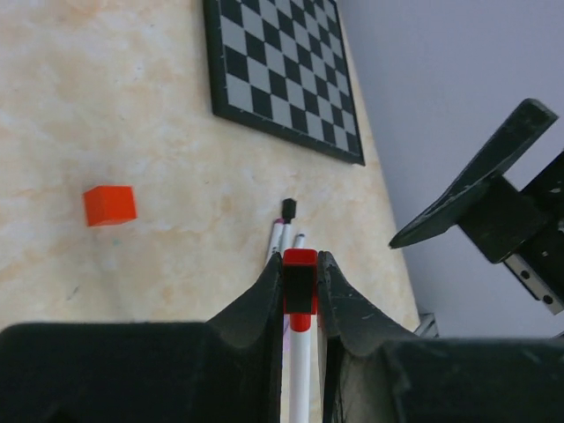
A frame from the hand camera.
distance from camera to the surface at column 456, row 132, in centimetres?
70 cm
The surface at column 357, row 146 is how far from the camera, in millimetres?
621 mm
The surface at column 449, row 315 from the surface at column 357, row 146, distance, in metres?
0.40 m
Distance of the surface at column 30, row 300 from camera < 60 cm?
Yes
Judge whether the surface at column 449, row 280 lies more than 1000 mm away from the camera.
No
